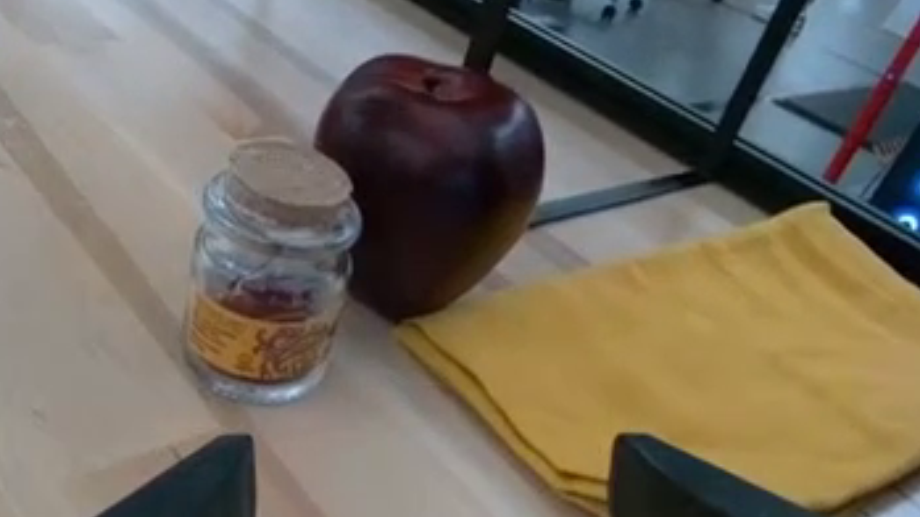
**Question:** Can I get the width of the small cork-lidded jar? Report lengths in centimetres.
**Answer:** 3.9 centimeters

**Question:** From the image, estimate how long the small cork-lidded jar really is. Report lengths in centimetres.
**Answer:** 6.6 centimeters

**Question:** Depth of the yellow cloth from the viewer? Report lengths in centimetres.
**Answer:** 29.8 centimeters

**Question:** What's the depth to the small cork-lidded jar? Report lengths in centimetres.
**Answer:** 20.2 centimeters

